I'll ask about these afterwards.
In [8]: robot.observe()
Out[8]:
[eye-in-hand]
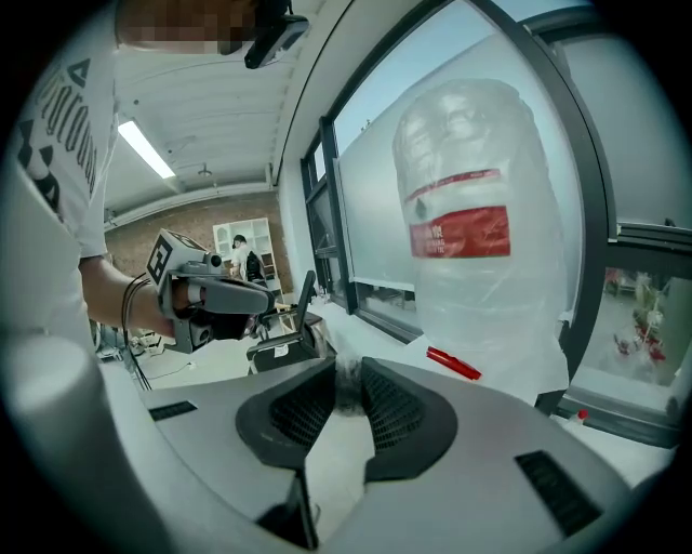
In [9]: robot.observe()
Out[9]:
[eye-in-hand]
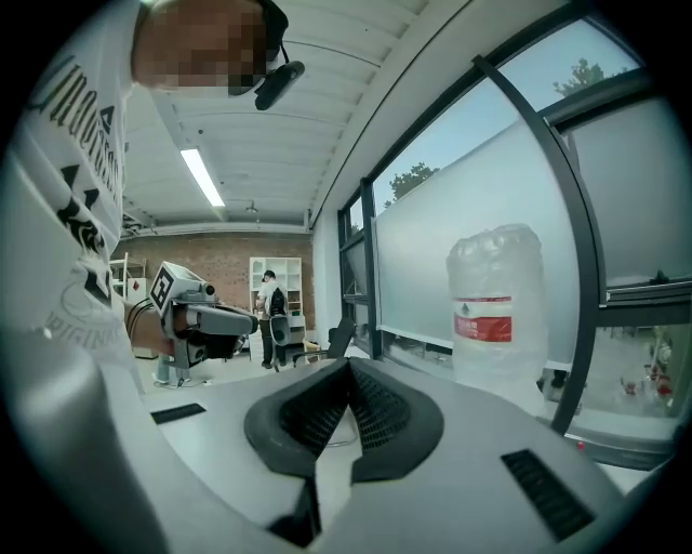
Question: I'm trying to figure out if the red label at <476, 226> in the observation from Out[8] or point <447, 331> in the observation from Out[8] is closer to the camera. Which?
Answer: red label at <476, 226> in the observation from Out[8]

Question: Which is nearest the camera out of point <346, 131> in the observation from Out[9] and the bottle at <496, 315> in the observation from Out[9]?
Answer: bottle at <496, 315> in the observation from Out[9]

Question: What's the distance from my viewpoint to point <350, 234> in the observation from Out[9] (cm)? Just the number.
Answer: 259.5

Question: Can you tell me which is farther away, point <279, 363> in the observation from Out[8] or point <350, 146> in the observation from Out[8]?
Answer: point <350, 146> in the observation from Out[8]

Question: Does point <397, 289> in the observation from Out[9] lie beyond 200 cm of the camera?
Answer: Nope.

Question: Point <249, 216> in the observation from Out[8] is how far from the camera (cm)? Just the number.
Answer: 279.2

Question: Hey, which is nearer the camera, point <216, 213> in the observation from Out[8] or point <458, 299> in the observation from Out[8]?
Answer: point <458, 299> in the observation from Out[8]

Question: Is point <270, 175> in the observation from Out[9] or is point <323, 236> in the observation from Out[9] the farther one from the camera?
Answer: point <323, 236> in the observation from Out[9]

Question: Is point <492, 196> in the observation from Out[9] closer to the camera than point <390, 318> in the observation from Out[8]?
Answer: Yep.

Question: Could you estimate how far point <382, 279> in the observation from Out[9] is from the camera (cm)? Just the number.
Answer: 177.3

